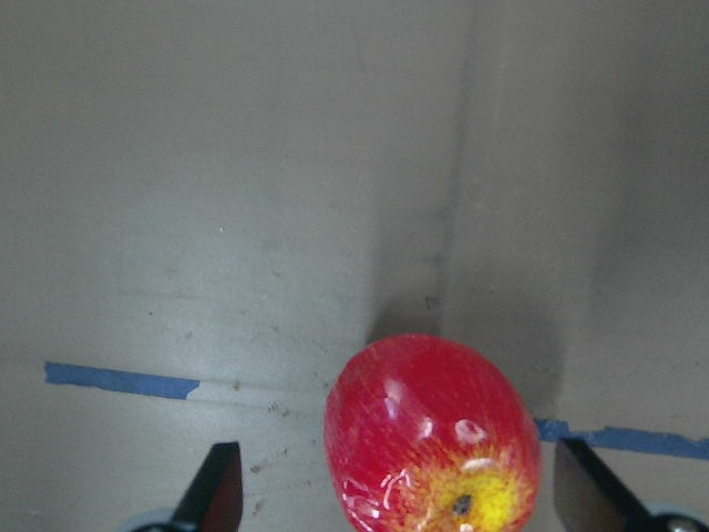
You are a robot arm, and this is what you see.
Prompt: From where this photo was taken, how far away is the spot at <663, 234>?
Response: 21.6 cm

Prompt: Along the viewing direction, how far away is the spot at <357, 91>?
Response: 21.8 cm

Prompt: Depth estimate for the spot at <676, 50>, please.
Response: 20.8 cm

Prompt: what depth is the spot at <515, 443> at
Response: 16.1 cm

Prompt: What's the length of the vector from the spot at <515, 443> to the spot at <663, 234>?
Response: 11.9 cm

